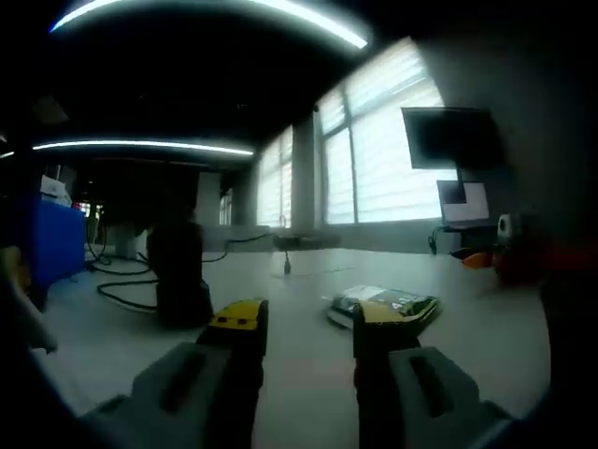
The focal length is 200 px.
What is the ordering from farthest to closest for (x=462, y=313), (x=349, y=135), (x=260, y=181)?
1. (x=260, y=181)
2. (x=349, y=135)
3. (x=462, y=313)

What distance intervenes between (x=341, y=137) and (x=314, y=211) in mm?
1025

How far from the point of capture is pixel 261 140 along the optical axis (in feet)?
13.656

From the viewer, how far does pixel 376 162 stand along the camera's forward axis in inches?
70.75

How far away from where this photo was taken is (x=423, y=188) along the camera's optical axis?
138.2cm

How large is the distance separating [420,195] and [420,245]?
402 millimetres

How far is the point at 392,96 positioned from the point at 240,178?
14.041 feet

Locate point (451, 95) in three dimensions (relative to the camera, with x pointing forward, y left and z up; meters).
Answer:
(1.014, -1.177, 1.020)

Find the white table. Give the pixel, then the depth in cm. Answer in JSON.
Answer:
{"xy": [308, 373], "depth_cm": 15.1}

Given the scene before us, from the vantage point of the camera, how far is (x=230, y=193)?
5.230 metres

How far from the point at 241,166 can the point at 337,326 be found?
4.948 m

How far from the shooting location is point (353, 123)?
2.016 metres

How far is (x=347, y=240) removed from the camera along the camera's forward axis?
2.142 meters

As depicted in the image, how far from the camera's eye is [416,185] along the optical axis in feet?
4.734

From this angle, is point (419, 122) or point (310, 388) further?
point (419, 122)

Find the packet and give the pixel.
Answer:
[383, 306]

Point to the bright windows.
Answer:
[374,159]

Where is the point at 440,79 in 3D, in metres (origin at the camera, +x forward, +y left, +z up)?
(1.047, -1.144, 1.208)

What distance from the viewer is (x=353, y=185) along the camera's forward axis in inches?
81.28

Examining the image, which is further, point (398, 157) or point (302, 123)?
point (302, 123)

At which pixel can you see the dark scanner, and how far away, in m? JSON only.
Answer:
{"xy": [179, 276], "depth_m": 0.220}
